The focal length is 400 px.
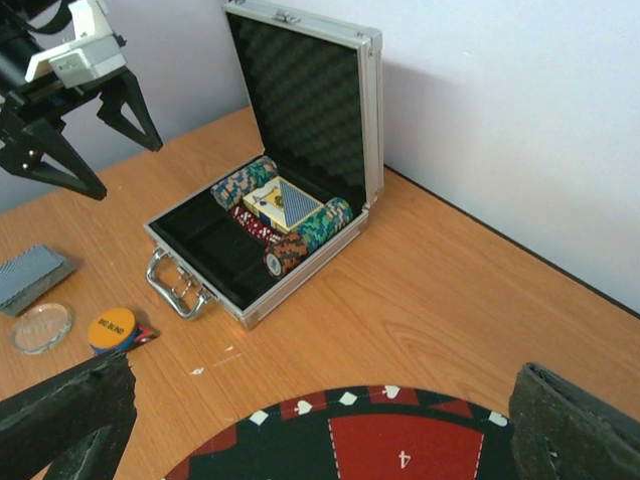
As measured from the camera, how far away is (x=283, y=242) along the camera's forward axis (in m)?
0.453

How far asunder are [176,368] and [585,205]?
0.457 meters

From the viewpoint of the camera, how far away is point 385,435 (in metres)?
0.344

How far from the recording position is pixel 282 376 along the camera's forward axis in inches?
15.28

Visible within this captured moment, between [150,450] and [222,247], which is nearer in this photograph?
[150,450]

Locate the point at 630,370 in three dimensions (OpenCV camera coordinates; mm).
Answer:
(296, 125, 372)

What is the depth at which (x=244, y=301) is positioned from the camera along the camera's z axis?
1.356 feet

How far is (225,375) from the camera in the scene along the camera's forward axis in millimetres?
392

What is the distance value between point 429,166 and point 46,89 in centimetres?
45.1

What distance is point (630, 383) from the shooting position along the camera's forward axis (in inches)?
14.30

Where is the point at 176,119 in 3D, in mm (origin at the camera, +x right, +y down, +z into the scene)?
(-277, -234, 758)

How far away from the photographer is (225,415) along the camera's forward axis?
1.201ft

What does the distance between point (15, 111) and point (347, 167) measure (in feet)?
1.094

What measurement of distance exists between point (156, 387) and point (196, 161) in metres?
0.381

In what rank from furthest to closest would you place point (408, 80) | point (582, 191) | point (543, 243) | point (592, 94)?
point (408, 80) > point (543, 243) > point (582, 191) > point (592, 94)

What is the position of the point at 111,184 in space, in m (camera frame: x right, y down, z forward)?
(-0.330, -0.088, 0.619)

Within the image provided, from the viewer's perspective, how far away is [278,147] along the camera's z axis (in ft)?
1.907

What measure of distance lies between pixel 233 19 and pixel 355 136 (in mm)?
195

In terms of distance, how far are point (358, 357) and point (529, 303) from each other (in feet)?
0.653

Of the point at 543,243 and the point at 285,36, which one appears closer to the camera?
the point at 285,36

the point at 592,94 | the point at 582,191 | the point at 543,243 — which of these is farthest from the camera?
the point at 543,243

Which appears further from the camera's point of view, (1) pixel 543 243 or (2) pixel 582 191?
(1) pixel 543 243

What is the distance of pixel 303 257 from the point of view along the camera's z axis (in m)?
0.455
